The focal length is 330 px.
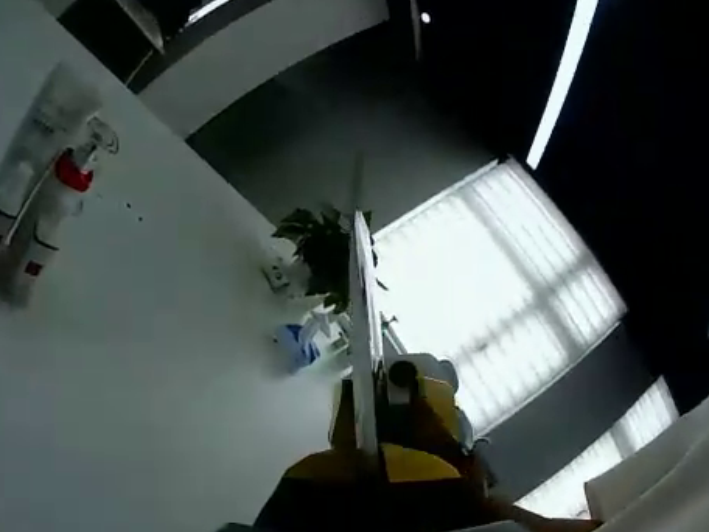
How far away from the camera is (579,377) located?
1.965 meters

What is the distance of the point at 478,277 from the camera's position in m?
2.328

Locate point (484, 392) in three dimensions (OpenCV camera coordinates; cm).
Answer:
(92.4, 89.1, 208.4)

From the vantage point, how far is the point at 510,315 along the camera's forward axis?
2.207 meters

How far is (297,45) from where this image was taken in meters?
2.275

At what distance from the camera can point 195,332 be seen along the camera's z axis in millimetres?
462

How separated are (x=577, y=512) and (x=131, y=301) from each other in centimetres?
306.8

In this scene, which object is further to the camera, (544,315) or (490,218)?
(490,218)

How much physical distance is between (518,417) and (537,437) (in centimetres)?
23.7

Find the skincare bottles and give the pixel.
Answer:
(34, 204)

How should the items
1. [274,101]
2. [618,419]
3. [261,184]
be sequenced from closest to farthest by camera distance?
1. [618,419]
2. [261,184]
3. [274,101]

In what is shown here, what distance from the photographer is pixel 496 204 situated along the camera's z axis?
8.081 ft

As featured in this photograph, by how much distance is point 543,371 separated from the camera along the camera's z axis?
80.37 inches

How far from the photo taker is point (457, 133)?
2.684m

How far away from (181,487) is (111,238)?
0.344 metres

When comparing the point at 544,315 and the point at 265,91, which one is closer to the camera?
the point at 544,315

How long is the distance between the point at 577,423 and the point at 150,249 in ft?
8.969

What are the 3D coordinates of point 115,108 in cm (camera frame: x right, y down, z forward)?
(-58.0, -39.9, 57.3)
